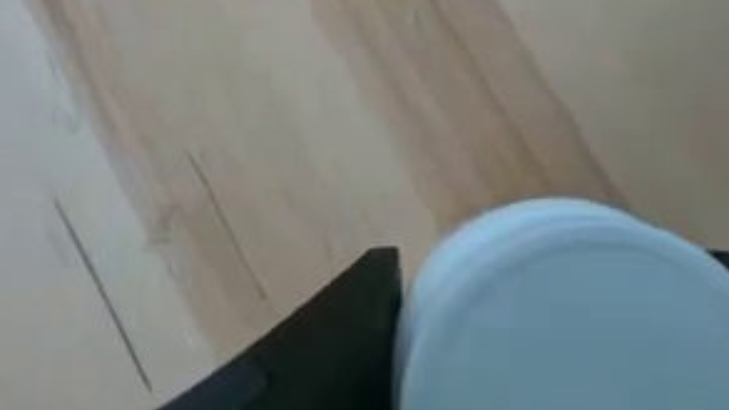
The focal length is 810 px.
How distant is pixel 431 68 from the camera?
143 mm

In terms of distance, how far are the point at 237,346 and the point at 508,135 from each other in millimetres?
59

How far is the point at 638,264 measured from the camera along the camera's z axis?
7.4cm

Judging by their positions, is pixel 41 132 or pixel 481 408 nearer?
pixel 481 408

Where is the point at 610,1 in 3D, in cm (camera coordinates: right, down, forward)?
(4.5, -3.7, 14.1)

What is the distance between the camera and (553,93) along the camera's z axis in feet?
0.463

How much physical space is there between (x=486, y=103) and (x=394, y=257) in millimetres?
47

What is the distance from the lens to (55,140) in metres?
0.147

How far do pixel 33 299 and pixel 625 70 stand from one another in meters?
0.110

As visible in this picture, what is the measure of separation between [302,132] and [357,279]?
0.172ft

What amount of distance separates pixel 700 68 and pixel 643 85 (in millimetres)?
11

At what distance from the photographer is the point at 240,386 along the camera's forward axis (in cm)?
7.1

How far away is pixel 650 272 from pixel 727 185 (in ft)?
0.249

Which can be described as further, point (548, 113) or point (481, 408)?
point (548, 113)

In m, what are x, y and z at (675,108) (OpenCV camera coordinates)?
(0.057, -0.018, 0.139)

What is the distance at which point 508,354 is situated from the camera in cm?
7.6

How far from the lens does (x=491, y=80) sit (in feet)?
0.466

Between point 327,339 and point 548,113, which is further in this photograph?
point 548,113

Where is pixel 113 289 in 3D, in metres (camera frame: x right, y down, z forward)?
(-0.042, 0.014, 0.146)

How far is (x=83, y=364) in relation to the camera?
14.6cm

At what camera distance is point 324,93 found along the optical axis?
14.4 cm
